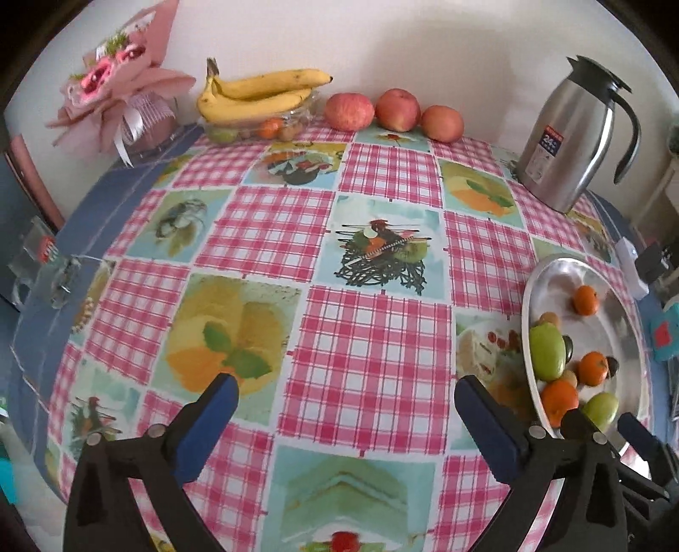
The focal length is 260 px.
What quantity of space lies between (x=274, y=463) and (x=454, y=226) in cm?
27.7

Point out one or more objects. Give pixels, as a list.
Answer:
- steel jug (567, 136)

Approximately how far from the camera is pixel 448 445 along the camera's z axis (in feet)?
0.52

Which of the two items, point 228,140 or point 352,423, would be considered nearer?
point 352,423

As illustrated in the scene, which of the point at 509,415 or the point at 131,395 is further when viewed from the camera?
the point at 131,395

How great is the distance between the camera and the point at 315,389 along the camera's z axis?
0.583 feet

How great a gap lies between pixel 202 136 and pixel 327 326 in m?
0.45

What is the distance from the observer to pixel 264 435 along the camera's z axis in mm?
159

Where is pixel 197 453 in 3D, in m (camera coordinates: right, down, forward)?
(-0.048, 0.050, 0.064)

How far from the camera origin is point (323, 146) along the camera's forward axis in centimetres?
32.5

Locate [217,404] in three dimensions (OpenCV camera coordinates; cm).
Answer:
(-4.7, 3.9, 8.3)

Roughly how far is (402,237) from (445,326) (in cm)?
9.8

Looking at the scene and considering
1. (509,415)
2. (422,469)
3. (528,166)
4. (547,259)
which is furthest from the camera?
(528,166)

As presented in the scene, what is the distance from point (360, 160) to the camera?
1.007 ft

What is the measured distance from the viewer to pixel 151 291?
8.30 inches

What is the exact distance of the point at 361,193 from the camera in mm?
275

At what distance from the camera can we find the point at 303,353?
0.625 feet

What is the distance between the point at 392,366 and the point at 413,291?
0.07m
